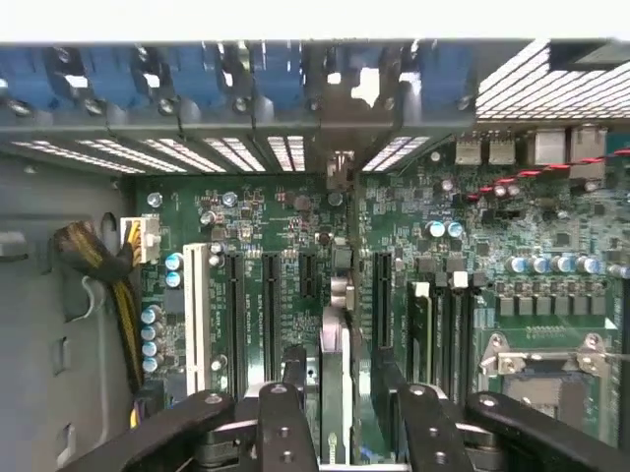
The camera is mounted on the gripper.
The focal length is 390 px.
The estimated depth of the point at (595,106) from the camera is 15.3 cm.
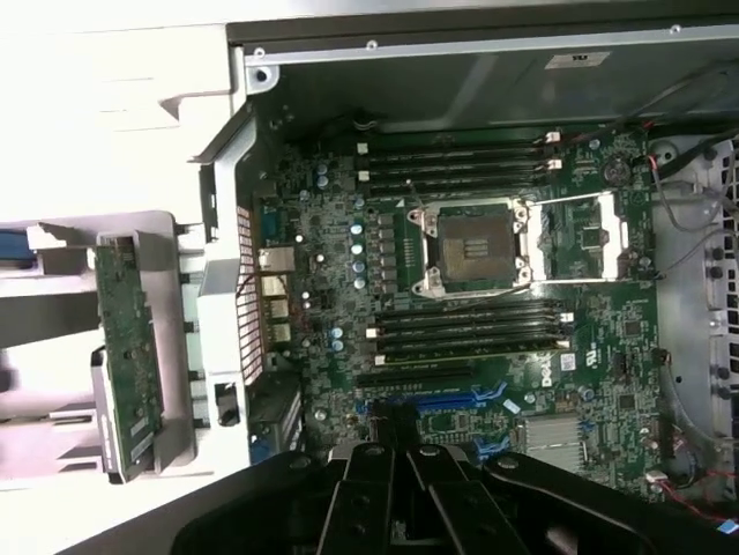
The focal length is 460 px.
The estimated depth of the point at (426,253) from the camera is 34.7 cm.
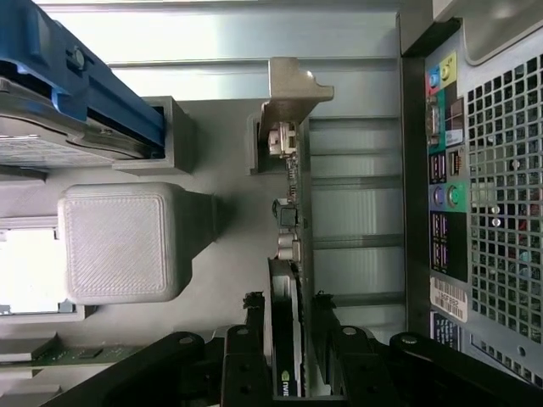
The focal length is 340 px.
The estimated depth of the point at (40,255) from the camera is 20.0 cm.
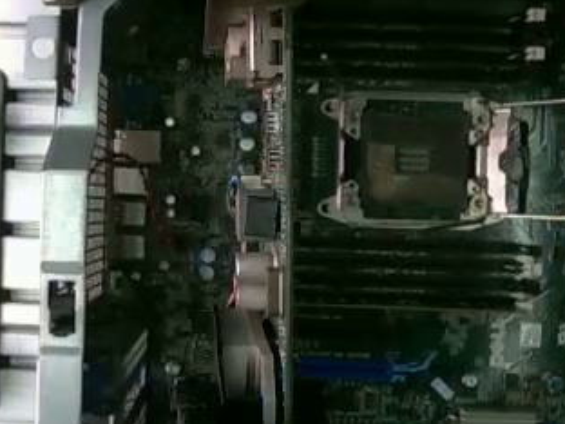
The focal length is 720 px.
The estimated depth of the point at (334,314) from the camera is 40.2 cm.
